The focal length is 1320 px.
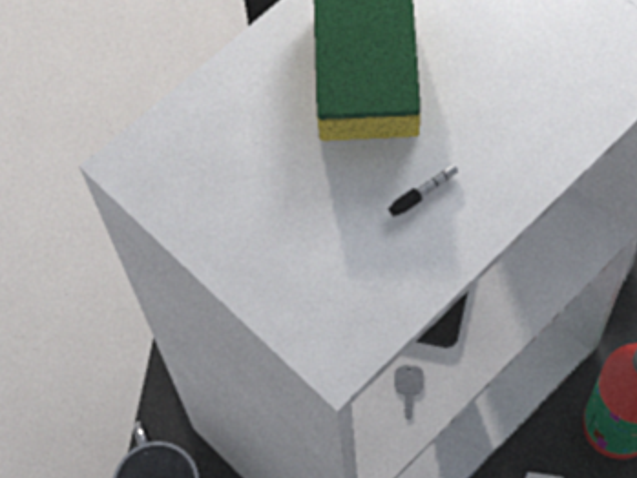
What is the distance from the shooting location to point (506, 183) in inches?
31.94

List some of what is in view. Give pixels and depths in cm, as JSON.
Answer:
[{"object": "key", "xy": [409, 385], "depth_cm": 103.4}, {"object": "plug", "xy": [418, 192], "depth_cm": 80.1}]

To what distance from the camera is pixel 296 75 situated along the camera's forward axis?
2.797ft

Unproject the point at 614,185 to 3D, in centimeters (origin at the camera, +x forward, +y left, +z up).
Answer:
(105.2, -23.6, 4.3)

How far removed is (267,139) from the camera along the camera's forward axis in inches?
32.80

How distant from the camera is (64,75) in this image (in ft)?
7.951

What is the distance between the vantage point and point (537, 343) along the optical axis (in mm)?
1330

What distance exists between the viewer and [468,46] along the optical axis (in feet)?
2.809

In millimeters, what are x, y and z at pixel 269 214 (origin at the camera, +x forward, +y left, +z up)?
(810, 30, 15)

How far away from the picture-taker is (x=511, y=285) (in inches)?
42.13

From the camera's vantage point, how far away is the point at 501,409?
1302 mm
